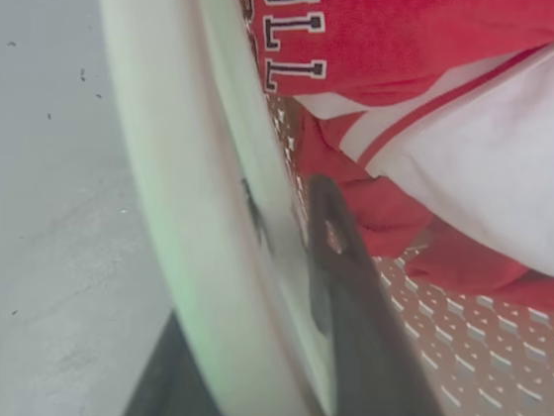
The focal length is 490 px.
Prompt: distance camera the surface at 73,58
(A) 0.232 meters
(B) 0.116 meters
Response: A

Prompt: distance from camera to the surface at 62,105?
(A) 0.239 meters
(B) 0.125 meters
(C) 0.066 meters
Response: A

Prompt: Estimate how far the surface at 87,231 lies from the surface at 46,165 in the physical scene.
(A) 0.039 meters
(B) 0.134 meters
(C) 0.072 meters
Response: A

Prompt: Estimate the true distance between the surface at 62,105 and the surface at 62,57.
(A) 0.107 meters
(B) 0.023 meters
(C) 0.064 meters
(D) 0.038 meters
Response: B

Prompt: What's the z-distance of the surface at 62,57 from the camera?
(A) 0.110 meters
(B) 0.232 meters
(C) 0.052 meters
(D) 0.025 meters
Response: B

